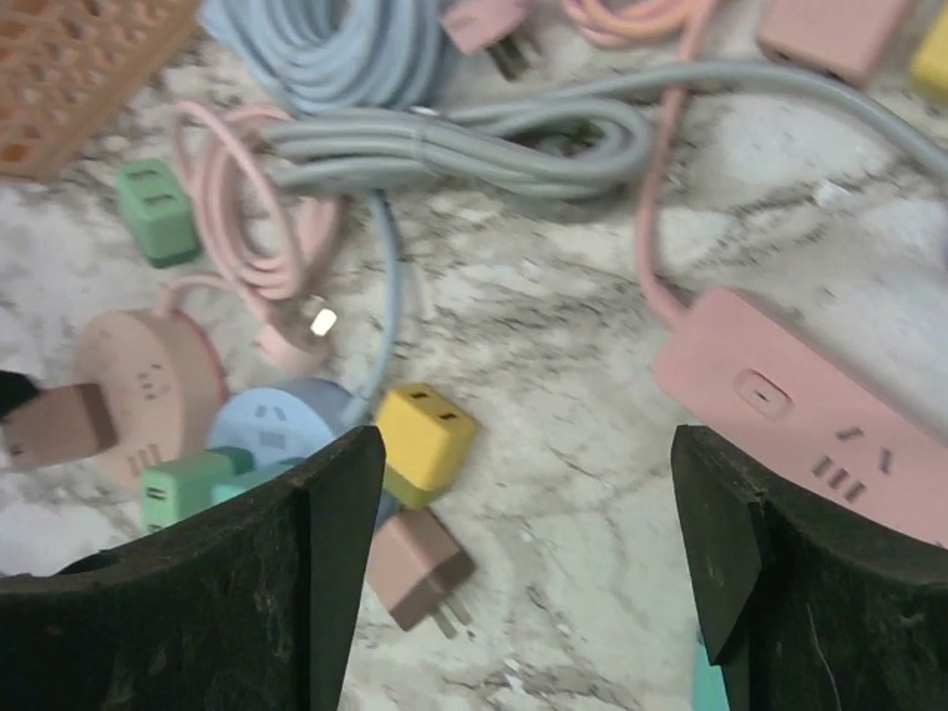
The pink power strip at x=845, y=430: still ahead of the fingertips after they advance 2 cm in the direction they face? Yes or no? yes
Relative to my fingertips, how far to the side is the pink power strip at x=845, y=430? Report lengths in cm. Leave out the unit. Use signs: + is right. 10.1
